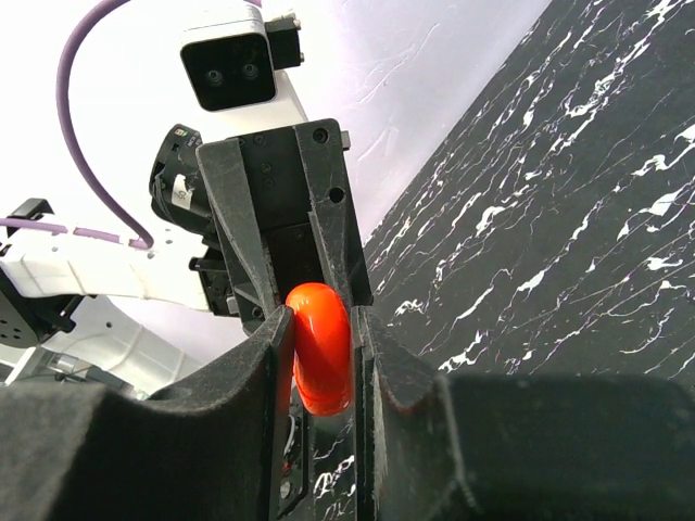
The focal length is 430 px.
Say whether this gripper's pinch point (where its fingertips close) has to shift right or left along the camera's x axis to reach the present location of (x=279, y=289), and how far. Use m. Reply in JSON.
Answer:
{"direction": "left", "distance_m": 0.030}

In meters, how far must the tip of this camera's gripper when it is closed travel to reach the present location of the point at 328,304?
0.004

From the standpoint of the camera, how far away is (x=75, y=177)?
0.698 meters

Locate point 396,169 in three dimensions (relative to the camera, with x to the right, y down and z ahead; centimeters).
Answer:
(8.4, -16.3, 73.7)

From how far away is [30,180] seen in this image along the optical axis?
2.274ft

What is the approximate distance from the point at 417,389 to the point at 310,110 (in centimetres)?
66.8

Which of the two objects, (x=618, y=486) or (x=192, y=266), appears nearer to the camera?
(x=618, y=486)

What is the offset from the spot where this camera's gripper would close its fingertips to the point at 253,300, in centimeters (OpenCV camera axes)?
(-3.8, 0.0, 5.8)

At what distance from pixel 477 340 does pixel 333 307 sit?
0.274m

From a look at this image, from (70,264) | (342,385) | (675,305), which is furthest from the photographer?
(70,264)

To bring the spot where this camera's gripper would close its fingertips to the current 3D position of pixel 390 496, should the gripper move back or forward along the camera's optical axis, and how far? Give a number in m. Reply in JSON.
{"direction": "back", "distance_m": 0.079}

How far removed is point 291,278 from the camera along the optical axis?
235 millimetres

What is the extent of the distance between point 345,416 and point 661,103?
0.445 meters

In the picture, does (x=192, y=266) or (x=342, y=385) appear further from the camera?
(x=192, y=266)

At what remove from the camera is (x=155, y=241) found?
365 millimetres

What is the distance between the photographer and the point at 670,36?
1.229ft

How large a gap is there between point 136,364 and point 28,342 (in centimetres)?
10.3

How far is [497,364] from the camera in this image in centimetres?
35.5

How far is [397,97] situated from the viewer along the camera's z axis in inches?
26.87

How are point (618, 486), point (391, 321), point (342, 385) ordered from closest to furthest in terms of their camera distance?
point (618, 486), point (342, 385), point (391, 321)

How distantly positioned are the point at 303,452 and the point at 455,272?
30.5 cm

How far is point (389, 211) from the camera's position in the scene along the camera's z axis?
0.736m

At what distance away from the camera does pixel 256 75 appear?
0.216 metres

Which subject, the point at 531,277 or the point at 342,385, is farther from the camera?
the point at 531,277

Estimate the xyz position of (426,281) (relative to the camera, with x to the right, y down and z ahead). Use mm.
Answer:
(94, 21, 519)

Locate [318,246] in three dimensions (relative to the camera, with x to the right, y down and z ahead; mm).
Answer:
(-14, -8, 200)

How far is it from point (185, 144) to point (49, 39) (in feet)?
1.677
